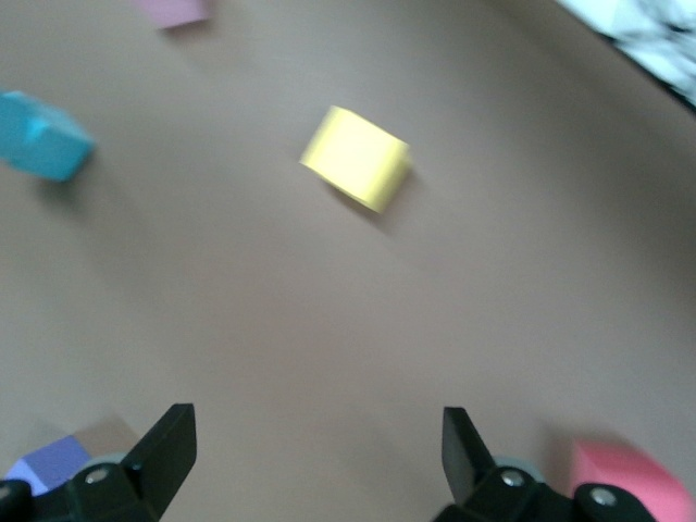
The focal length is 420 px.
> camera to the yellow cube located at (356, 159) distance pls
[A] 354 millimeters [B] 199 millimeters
A
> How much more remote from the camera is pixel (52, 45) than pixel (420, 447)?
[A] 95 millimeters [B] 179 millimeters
A
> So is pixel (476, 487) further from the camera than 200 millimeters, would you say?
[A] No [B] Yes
A
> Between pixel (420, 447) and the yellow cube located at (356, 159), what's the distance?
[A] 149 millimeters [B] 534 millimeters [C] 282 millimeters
C
